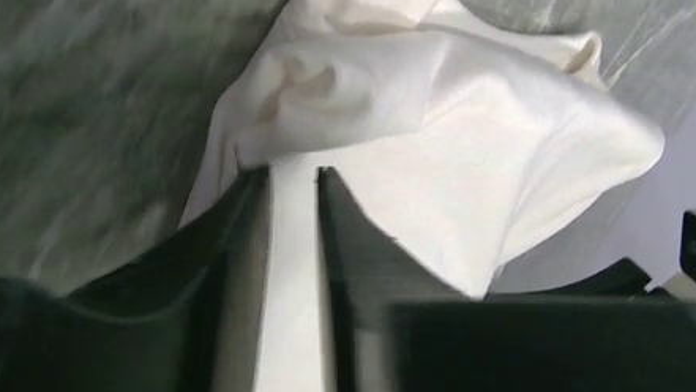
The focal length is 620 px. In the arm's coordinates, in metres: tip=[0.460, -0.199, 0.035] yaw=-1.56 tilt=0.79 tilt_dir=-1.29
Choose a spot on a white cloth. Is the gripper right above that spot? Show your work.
White cloth: pixel (471, 133)
Going straight down, the gripper lands at: (281, 170)
Offset right in the image ≈ 0.069 m
Offset up in the image ≈ -0.023 m, ignoring height (the point only appears above the landing spot because of the viewpoint)
Image right, in the arm's axes = (cos(yaw), sin(yaw)) = (cos(-1.56), sin(-1.56)) = (0.011, -1.000)
Image up, in the arm's axes = (-sin(yaw), cos(yaw)) = (1.000, 0.011)
Move = offset right × image right + offset up × image up = 0.069 × (0.011, -1.000) + (-0.023) × (1.000, 0.011) = (-0.022, -0.069) m
Target = tip + move = (0.460, -0.199) + (-0.022, -0.069) = (0.438, -0.268) m
Length of the move = √((-0.022)² + (-0.069)²) = 0.072 m
Lined up (within 0.02 m)? 0.072 ≥ 0.02, so no
